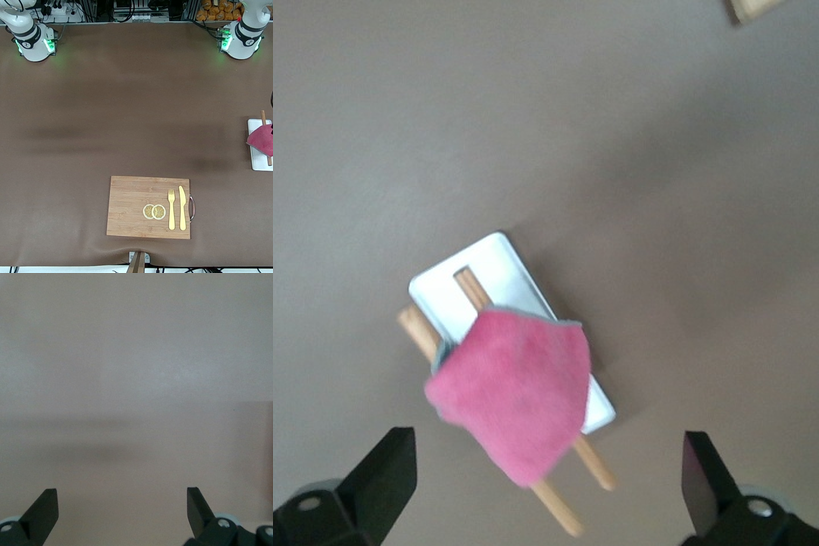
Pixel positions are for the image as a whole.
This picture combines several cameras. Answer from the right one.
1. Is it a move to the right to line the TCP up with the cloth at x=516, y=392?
no
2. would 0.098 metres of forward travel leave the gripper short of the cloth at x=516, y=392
yes
